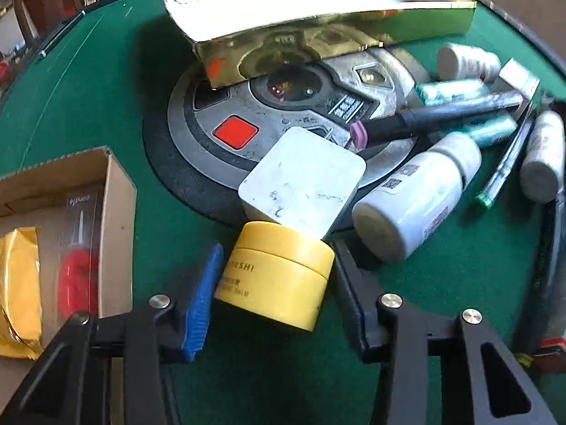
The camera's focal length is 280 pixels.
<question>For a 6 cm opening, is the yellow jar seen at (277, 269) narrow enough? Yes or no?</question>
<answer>yes</answer>
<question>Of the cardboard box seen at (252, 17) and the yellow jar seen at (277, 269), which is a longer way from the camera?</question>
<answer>cardboard box</answer>
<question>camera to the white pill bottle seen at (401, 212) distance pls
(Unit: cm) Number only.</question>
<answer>10.3</answer>
